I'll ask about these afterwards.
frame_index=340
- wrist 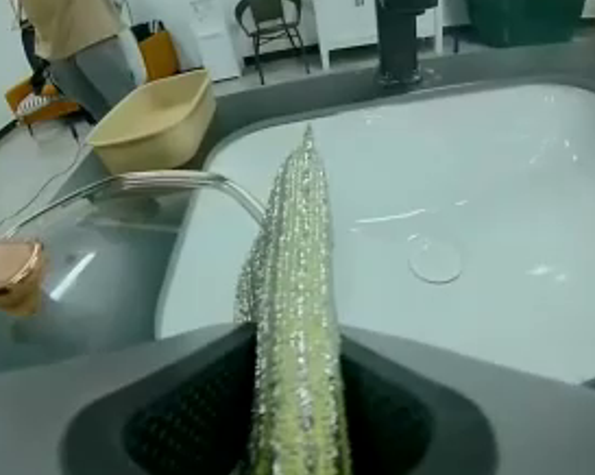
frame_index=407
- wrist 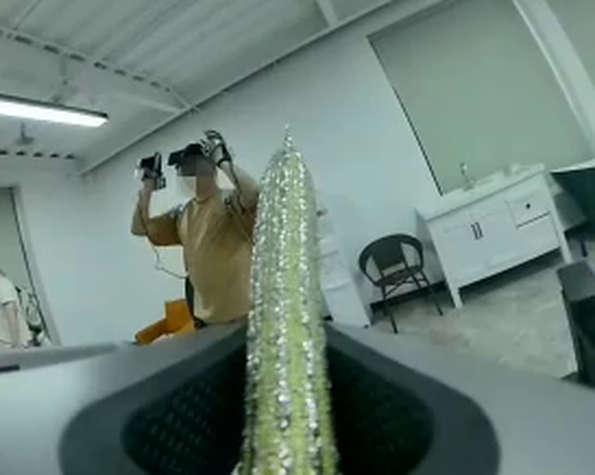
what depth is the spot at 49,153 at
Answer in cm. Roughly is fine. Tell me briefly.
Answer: I'd say 343 cm.
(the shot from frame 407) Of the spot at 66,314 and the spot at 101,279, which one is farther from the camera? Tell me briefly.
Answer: The spot at 101,279 is deeper.
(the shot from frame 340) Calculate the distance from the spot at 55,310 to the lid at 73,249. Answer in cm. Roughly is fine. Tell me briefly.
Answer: approx 6 cm
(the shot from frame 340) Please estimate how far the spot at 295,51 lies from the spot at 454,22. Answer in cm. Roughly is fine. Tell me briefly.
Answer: My estimate is 148 cm.
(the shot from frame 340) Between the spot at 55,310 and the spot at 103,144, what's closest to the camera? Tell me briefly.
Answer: I'd say the spot at 55,310.
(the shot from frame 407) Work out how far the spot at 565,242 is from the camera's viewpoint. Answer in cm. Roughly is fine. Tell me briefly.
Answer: Estimated at 218 cm.
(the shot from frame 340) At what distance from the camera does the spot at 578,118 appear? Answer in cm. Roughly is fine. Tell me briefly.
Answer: Close to 26 cm.
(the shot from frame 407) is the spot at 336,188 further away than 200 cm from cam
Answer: Yes.
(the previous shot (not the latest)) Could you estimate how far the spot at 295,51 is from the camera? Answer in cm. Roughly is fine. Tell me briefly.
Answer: It's about 268 cm away.
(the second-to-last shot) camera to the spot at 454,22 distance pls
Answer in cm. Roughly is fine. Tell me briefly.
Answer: Its depth is about 230 cm.
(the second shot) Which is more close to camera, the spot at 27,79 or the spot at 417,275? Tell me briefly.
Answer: That would be the spot at 27,79.
